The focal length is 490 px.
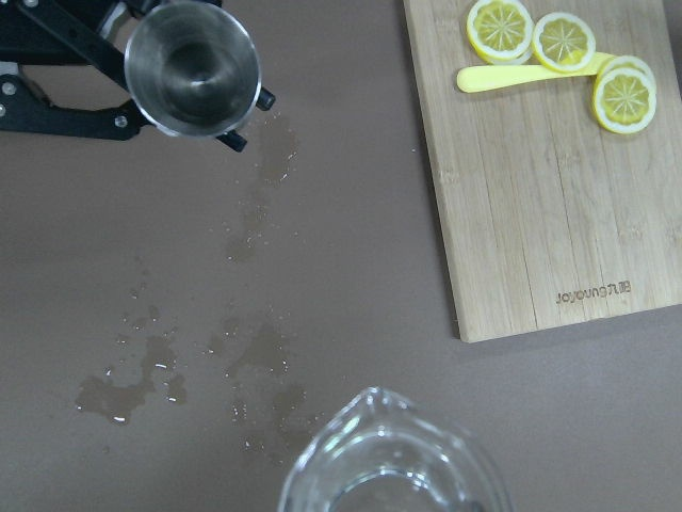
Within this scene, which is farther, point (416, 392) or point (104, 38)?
point (416, 392)

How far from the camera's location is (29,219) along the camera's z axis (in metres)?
0.409

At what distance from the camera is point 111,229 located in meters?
0.415

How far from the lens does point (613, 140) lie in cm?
44.0

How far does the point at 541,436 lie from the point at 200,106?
0.400 m

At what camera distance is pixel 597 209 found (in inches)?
17.16

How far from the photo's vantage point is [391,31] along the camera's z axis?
1.461 feet

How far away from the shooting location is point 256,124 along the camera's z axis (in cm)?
43.0

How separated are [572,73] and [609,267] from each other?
0.173m

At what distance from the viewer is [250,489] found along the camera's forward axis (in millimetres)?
414

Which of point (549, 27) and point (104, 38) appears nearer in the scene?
point (104, 38)

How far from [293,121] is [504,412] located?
31.8 centimetres

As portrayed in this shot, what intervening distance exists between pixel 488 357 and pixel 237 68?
34.1 cm

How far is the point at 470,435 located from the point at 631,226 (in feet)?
0.768

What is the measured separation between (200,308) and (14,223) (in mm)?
168

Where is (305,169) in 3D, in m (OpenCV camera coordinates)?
(-0.032, -0.075, 0.432)

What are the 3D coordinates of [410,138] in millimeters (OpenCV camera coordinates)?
(61, -104, 442)

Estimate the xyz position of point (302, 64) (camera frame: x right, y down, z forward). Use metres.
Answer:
(-0.036, -0.168, 0.436)

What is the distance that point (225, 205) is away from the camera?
1.392ft

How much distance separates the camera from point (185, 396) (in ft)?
1.355

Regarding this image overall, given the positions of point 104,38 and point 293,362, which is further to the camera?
point 293,362
